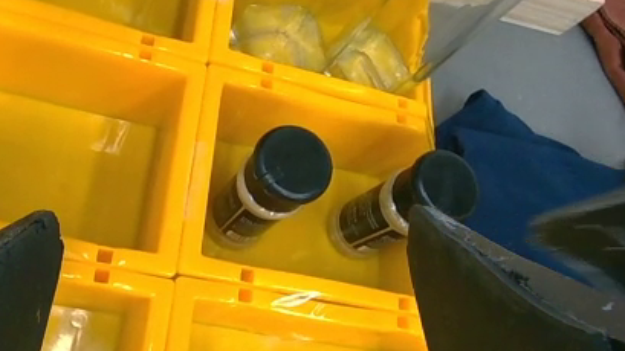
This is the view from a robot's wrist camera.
how far is the dark black-capped bottle at (286, 174) away from the gripper tips
(in millimetres)
Approximately 143mm

In this image, is the navy cloth at (531, 176) less than 700mm from the tips of the fingers? Reply YES or NO.
YES

